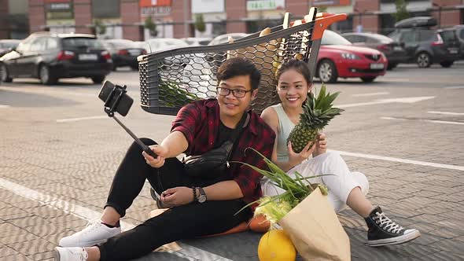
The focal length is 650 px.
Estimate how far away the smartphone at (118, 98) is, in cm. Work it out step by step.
Edges: (110, 81), (110, 116)
Real size parallel to the image plane ~ 15.8 cm
Size in pixels = 116 - 81 = 35 px
Depth = focal length * real size / size in pixels = 650 * 15.8 / 35 = 293.4 cm
